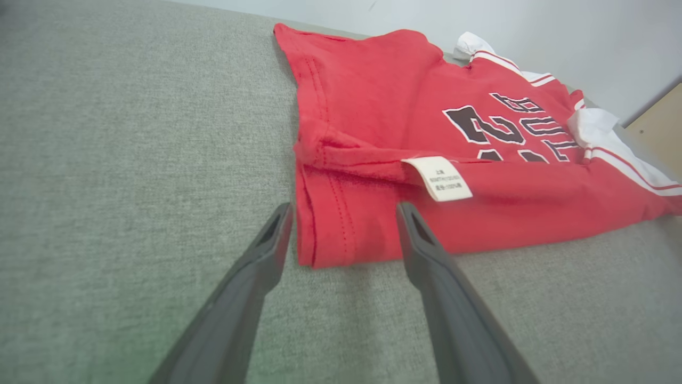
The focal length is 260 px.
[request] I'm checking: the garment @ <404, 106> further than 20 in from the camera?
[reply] No.
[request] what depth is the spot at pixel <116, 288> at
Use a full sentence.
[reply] Relative to the camera, the spot at pixel <116, 288> sits at a depth of 3.7 in.
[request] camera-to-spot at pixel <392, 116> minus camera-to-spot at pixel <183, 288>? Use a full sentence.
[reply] Behind the spot at pixel <183, 288>, at a greater camera distance, sits the spot at pixel <392, 116>, by 3.6 in.
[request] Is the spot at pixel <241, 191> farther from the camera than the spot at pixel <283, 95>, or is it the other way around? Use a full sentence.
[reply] Measured from the camera, the farther of the spot at pixel <241, 191> and the spot at pixel <283, 95> is the spot at pixel <283, 95>.
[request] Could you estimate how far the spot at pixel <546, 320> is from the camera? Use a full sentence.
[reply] The depth of the spot at pixel <546, 320> is 5.7 in.
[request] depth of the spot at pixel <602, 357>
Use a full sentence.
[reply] The range from the camera to the spot at pixel <602, 357> is 5.7 in.
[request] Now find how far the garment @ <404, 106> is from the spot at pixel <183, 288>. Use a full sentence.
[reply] The 3D distance between the spot at pixel <183, 288> and the garment @ <404, 106> comes to 7.4 in.
